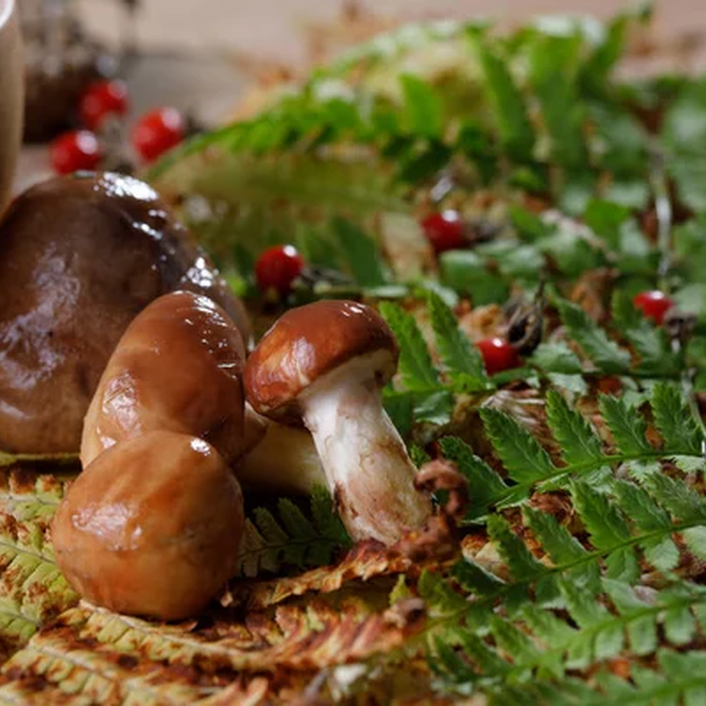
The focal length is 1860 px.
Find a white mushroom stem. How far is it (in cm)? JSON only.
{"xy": [364, 452], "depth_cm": 45.9}
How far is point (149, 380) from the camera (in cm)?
45.4
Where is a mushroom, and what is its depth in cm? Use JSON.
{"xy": [69, 300], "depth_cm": 50.5}
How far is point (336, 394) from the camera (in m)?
0.461
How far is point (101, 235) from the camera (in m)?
0.511
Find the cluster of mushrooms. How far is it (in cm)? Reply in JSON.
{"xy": [170, 394], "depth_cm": 45.2}
